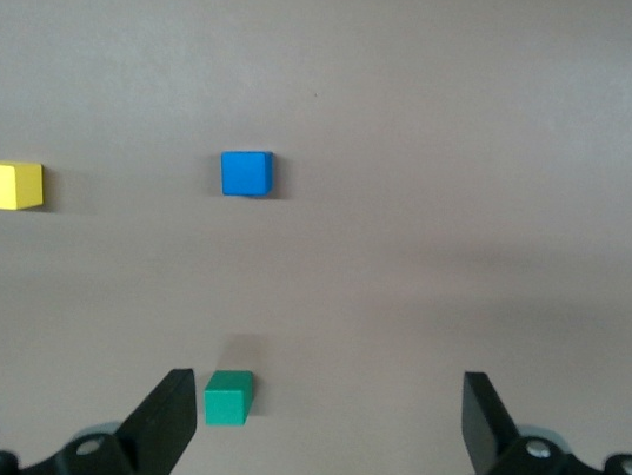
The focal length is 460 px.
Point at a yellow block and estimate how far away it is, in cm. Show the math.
Position in the image: (12, 183)
Edges: (14, 163), (14, 209)
Span in the image = 209 - 163 = 46 px
Actual span ≈ 5.2 cm
Distance = focal length × actual span / span in the image = 460 × 5.2 / 46 = 52.0 cm
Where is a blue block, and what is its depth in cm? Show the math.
Position in the image: (247, 169)
Edges: (221, 174), (272, 174)
Span in the image = 272 - 221 = 51 px
Actual span ≈ 5.7 cm
Distance = focal length × actual span / span in the image = 460 × 5.7 / 51 = 51.4 cm
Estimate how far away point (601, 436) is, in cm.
64.4
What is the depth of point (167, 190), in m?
0.567
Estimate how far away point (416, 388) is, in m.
0.624
